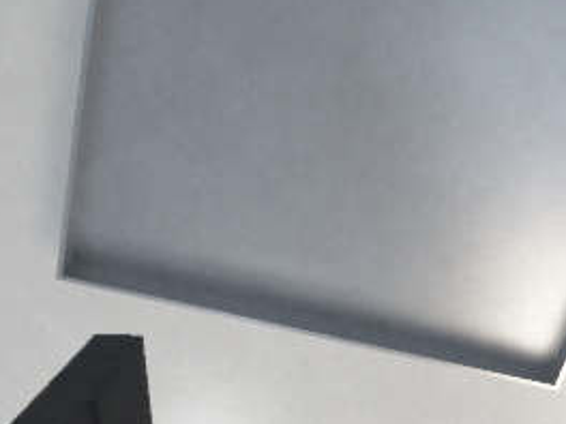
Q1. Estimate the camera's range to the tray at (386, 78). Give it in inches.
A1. Estimated at 17.1 inches.

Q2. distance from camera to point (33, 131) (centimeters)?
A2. Estimated at 47.6 centimeters.

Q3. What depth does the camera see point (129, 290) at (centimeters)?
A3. About 49.5 centimeters.

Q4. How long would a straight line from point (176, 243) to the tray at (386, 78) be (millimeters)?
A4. I'd say 141 millimeters.

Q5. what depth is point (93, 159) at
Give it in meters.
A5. It's about 0.476 meters away.

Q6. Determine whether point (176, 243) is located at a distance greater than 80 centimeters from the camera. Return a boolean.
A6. false

